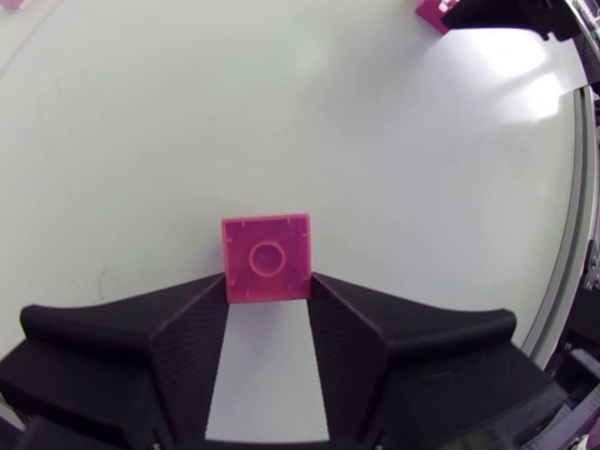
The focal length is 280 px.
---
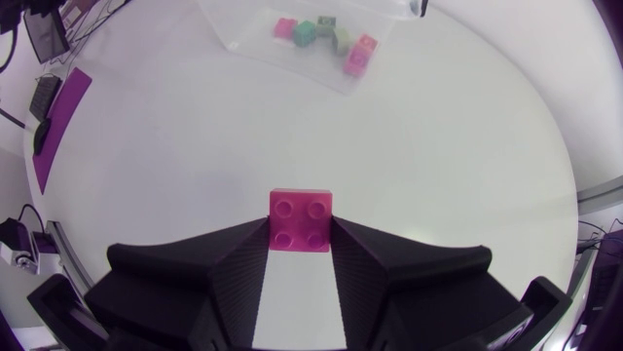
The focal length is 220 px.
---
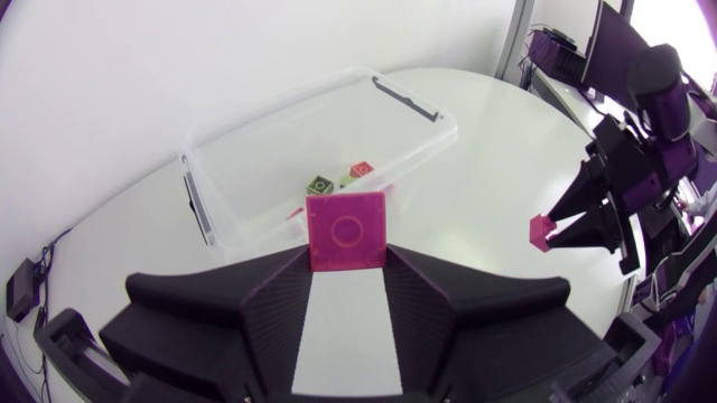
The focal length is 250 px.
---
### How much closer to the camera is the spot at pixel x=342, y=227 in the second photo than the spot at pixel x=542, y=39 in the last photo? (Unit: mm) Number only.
773

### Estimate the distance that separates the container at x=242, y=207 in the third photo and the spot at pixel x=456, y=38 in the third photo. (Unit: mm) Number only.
984

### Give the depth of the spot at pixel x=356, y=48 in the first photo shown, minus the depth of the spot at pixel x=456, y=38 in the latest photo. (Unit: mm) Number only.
-687

